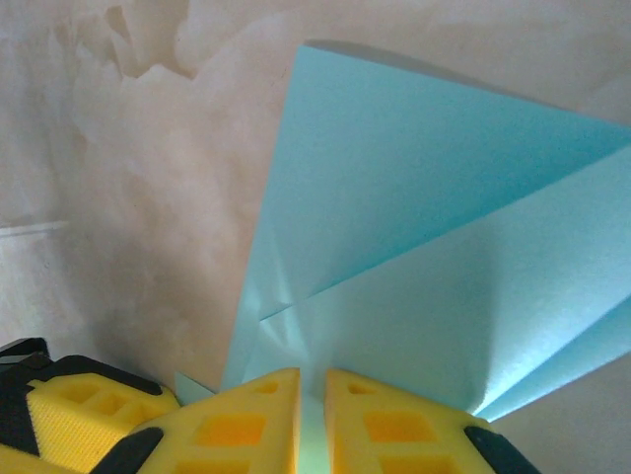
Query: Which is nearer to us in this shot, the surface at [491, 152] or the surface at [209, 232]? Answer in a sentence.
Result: Of the surface at [491, 152] and the surface at [209, 232], nearest the camera position is the surface at [491, 152].
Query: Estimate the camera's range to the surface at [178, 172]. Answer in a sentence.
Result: The distance from the camera to the surface at [178, 172] is 4.5 in.
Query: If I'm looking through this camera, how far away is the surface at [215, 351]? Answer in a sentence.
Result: In camera coordinates, the surface at [215, 351] has a depth of 4.7 in.
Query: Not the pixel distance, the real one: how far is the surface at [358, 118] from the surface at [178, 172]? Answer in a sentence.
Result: The surface at [358, 118] and the surface at [178, 172] are 2.4 in apart.
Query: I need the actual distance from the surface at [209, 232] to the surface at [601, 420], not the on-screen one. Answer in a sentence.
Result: From the surface at [209, 232] to the surface at [601, 420] it is 3.8 in.
